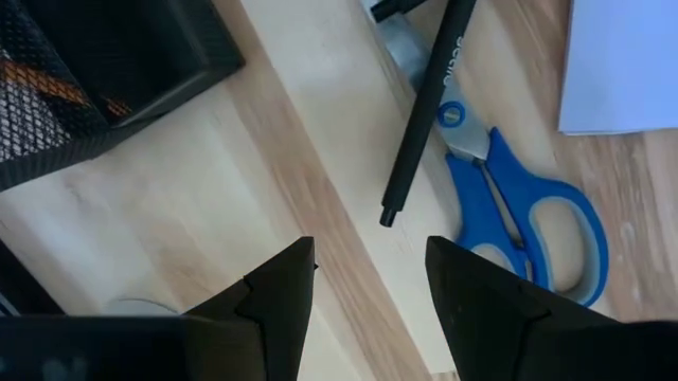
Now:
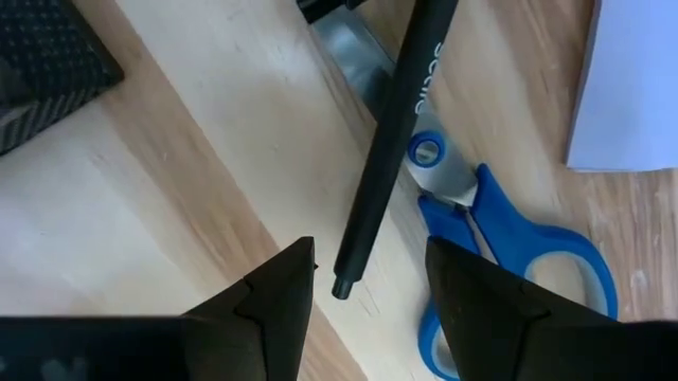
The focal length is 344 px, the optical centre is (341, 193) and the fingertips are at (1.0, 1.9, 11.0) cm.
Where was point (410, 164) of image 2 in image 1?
[439, 125]
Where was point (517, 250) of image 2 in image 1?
[523, 197]
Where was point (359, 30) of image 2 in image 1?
[407, 29]
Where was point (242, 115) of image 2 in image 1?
[322, 91]
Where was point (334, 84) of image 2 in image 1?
[387, 68]
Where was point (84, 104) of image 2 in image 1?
[217, 82]
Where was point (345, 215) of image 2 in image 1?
[390, 167]
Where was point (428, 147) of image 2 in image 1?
[453, 112]
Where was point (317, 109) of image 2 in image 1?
[374, 87]
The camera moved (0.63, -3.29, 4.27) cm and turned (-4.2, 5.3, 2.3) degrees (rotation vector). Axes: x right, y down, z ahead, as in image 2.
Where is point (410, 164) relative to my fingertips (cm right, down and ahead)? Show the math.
Same point in image 1: (439, 125)
Lens distortion: small
Corrected for the turn = (439, 125) rotated by (4.2, -5.3, -2.3) degrees = (404, 97)
Disparity in y = 97 - 164 = -67 px
Pixels from centre = 97 - 193 = -96 px
Depth = (focal length * move down - pixels from centre * move ahead) / disparity = (344 * (-3.29) - (-96) * 4.27) / (-67) = (-1131.76 - (-409.92)) / (-67) = -721.84 / (-67) = 10.8 cm
Right of the camera = (x - centre x) * depth / focal length = (410 - 341) * 10.8 / 344 = 2.2 cm
Down from the camera = (y - centre y) * depth / focal length = (164 - 193) * 10.8 / 344 = -0.9 cm
Offset = (right, down, depth) - fingertips = (2.2, -0.9, 10.8) - (1.0, 1.9, 11.0) = (1.2, -2.8, -0.2) cm
Between the fingers? no
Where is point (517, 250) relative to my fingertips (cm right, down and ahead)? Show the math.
Same point in image 1: (523, 197)
Lens distortion: small
Corrected for the turn = (523, 197) rotated by (4.2, -5.3, -2.3) degrees = (484, 166)
Disparity in y = 166 - 250 = -84 px
Pixels from centre = 166 - 193 = -27 px
Depth = (focal length * move down - pixels from centre * move ahead) / disparity = (344 * (-3.29) - (-27) * 4.27) / (-84) = (-1131.76 - (-115.29)) / (-84) = -1016.47 / (-84) = 12.1 cm
Right of the camera = (x - centre x) * depth / focal length = (517 - 341) * 12.1 / 344 = 6.2 cm
Down from the camera = (y - centre y) * depth / focal length = (250 - 193) * 12.1 / 344 = 2.0 cm
Offset = (right, down, depth) - fingertips = (6.2, 2.0, 12.1) - (1.0, 1.9, 11.0) = (5.2, 0.1, 1.1) cm
Between the fingers? no
